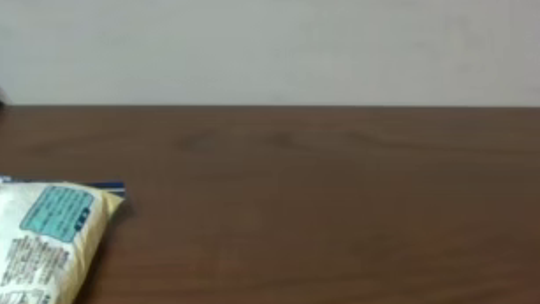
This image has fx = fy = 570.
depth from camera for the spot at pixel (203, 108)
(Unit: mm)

~610 millimeters

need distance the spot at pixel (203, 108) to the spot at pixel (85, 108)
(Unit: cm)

~12.6 centimeters

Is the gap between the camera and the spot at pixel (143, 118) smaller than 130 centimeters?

Yes

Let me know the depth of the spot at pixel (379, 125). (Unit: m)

~0.595 meters

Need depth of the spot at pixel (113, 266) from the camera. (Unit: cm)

~36.7 centimeters

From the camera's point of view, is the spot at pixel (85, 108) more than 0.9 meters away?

No

